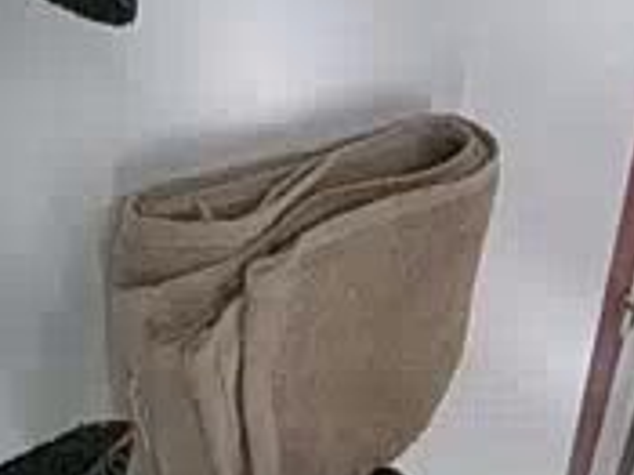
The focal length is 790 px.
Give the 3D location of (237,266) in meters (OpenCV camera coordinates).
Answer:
(-0.028, 0.010, 0.297)

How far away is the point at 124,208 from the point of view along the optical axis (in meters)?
0.28

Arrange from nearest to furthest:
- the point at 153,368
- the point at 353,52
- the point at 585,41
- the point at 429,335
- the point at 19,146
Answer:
the point at 19,146 → the point at 153,368 → the point at 353,52 → the point at 429,335 → the point at 585,41

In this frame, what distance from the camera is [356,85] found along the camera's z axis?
35.4 centimetres

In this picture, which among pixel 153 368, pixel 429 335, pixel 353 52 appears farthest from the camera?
pixel 429 335

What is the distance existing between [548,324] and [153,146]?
1.505ft

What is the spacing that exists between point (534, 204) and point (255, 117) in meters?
0.28

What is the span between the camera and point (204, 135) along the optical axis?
30.6 centimetres

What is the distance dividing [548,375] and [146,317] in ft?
1.68

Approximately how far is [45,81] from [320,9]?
0.12 meters

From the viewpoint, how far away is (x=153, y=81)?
11.08 inches

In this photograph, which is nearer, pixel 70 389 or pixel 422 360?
pixel 70 389

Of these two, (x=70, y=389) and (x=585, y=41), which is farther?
(x=585, y=41)

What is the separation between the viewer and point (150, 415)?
31.2cm

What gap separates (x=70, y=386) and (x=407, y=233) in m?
0.15

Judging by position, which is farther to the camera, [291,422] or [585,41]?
[585,41]

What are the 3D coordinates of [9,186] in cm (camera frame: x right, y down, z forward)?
(-9.4, -1.6, 26.2)

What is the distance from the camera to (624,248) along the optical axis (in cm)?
328.7

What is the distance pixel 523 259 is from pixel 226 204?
323mm

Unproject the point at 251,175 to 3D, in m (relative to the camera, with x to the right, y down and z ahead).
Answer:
(-0.024, -0.024, 0.313)

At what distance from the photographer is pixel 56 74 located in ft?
0.84

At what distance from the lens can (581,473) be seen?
433.3cm

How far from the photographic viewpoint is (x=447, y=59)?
15.55 inches
